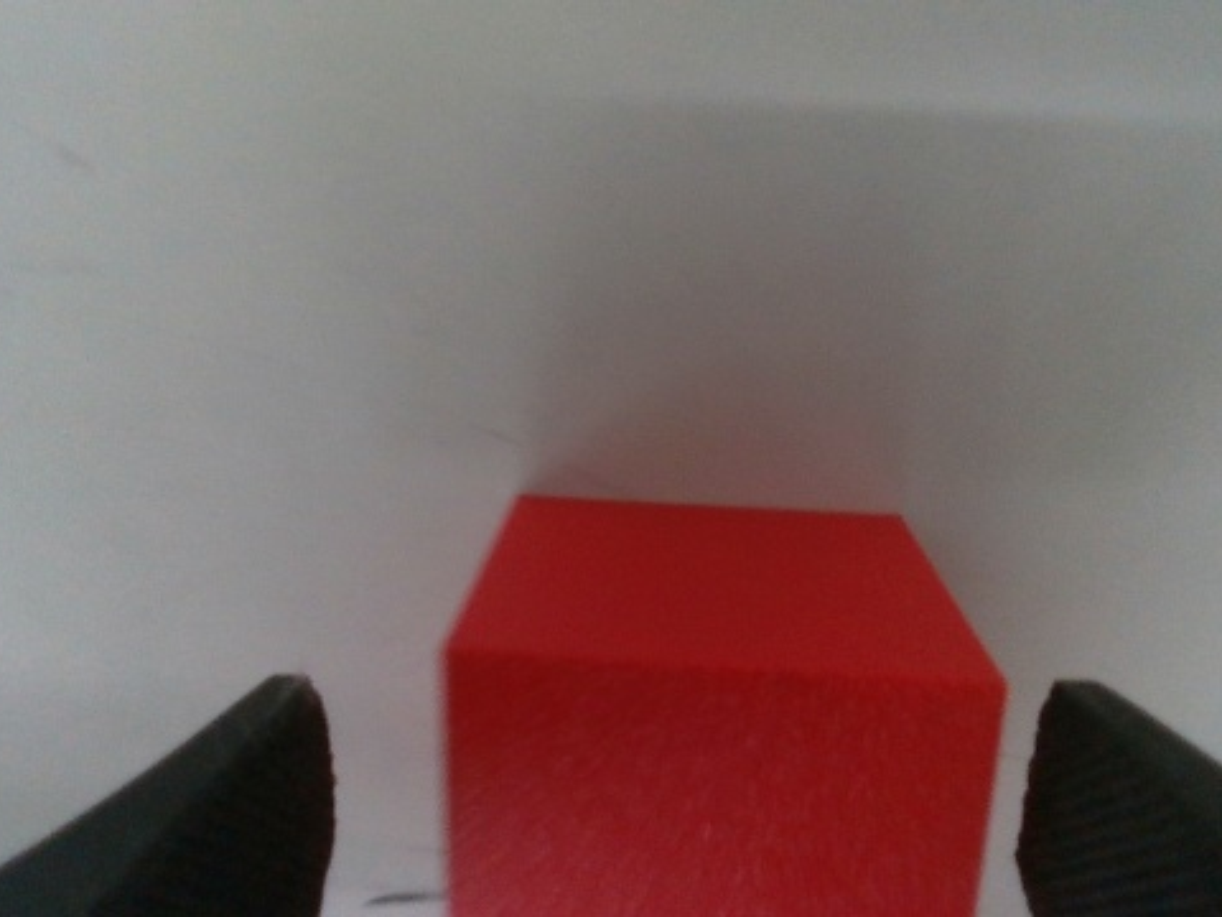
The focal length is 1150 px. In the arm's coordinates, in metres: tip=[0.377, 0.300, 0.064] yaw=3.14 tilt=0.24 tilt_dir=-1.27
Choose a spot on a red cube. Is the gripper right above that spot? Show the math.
Red cube: pixel (724, 683)
Spot straight below the gripper: (667, 775)
Gap right in the picture ≈ 0.005 m
Gap up in the picture ≈ 0.014 m
Picture right, in the arm's axes = (cos(yaw), sin(yaw)) = (cos(3.14), sin(3.14)) = (-1.000, 0.002)
Picture up, in the arm's axes = (-sin(yaw), cos(yaw)) = (-0.002, -1.000)
Move = gap right × picture right + gap up × picture up = 0.005 × (-1.000, 0.002) + 0.014 × (-0.002, -1.000) = (-0.005, -0.014) m
Target = tip + move = (0.377, 0.300) + (-0.005, -0.014) = (0.372, 0.286) m
Distance to move = √((-0.005)² + (-0.014)²) = 0.015 m
Lined up (within 0.02 m)? 0.015 < 0.02, so yes
